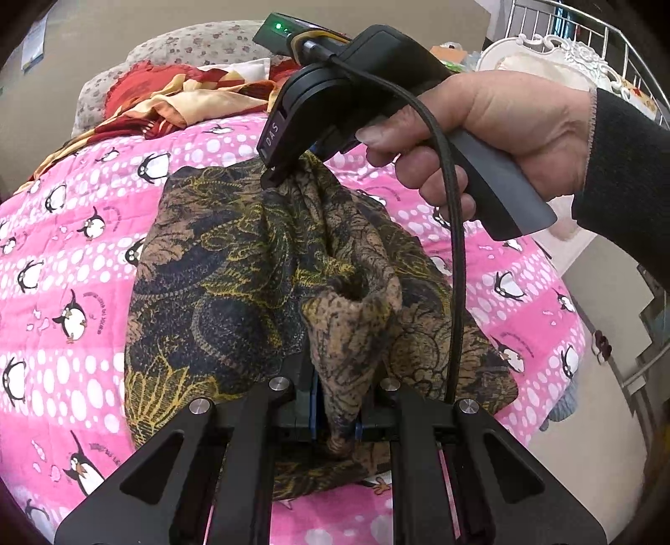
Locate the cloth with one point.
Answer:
(235, 277)

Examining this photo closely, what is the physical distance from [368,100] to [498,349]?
0.252 metres

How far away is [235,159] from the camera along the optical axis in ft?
0.931

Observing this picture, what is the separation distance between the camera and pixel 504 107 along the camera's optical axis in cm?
7.4

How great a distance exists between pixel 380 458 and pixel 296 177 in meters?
0.186

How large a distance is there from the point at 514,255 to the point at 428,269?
0.712 ft

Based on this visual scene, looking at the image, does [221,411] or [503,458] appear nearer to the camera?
[503,458]

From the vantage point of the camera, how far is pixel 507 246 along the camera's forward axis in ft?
1.106

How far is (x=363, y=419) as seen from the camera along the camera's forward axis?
0.067 meters

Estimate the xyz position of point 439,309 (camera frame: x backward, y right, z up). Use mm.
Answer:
(-191, 86, -28)

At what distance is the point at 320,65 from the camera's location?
9.5 cm

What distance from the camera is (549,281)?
0.300 m

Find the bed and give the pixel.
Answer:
(63,252)

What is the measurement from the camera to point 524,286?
284 millimetres

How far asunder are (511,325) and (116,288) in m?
0.411

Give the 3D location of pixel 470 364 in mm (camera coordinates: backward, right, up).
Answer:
(-156, 98, -63)

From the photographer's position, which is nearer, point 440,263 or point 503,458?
point 503,458

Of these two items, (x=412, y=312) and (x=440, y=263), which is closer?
(x=412, y=312)

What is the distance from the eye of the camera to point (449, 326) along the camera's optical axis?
0.584 feet
